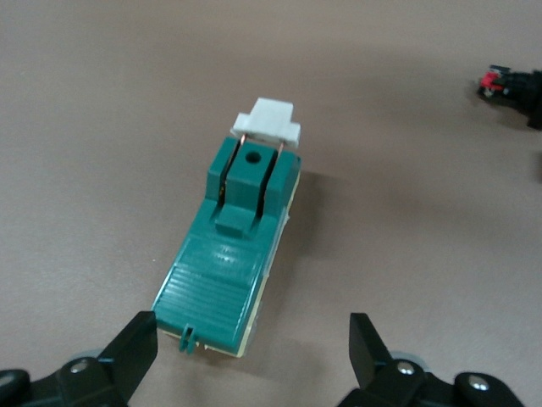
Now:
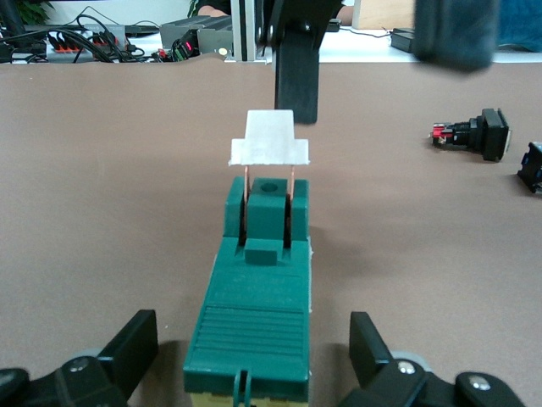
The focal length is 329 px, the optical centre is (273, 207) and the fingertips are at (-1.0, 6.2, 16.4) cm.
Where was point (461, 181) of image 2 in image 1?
[483, 150]
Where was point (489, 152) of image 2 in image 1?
[537, 116]
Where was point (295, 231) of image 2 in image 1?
[268, 205]
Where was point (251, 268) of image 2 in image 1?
[219, 237]
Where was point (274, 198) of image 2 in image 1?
[253, 173]
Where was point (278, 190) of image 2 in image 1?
[261, 161]
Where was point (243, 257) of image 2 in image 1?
[214, 226]
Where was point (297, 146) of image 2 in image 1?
[290, 127]
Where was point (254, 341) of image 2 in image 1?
[203, 305]
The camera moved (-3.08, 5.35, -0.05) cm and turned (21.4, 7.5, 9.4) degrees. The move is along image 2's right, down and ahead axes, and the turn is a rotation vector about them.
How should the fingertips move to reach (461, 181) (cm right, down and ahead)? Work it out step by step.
Same point in image 1: (483, 150)
Lens distortion: small
With the camera's turn undone = (483, 150) rotated by (-21.4, -7.5, -9.4) degrees = (424, 246)
Parallax in y = 246 - 181 = 65 px
Pixels from centre = 246 - 207 = 39 px
Depth = (focal length * move down - pixels from centre * move ahead) / parallax = (329 * 5.35 - 39 * (-0.05)) / 65 = (1760.15 - (-1.95)) / 65 = 1762.1 / 65 = 27.1 cm
Right of the camera = (x - centre x) * depth / focal length = (461 - 273) * 27.1 / 329 = 15.5 cm
Down from the camera = (y - centre y) * depth / focal length = (181 - 207) * 27.1 / 329 = -2.1 cm
From the fingertips = (right, down, depth) - fingertips = (15.5, -2.1, 27.1) - (-1.0, 6.2, 16.4) = (16.5, -8.3, 10.7) cm
Between the fingers? no
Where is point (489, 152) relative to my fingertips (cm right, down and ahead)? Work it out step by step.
Same point in image 1: (537, 116)
Lens distortion: small
With the camera's turn undone = (537, 116) rotated by (-21.4, -7.5, -9.4) degrees = (456, 210)
Parallax in y = 210 - 152 = 58 px
Pixels from centre = 210 - 207 = 3 px
Depth = (focal length * move down - pixels from centre * move ahead) / parallax = (329 * 5.35 - 3 * (-0.05)) / 58 = (1760.15 - (-0.15)) / 58 = 1760.3 / 58 = 30.3 cm
Right of the camera ≈ 20.1 cm
Down from the camera ≈ -5.1 cm
From the fingertips = (right, down, depth) - fingertips = (20.1, -5.1, 30.3) - (-1.0, 6.2, 16.4) = (21.1, -11.3, 13.9) cm
Between the fingers? no
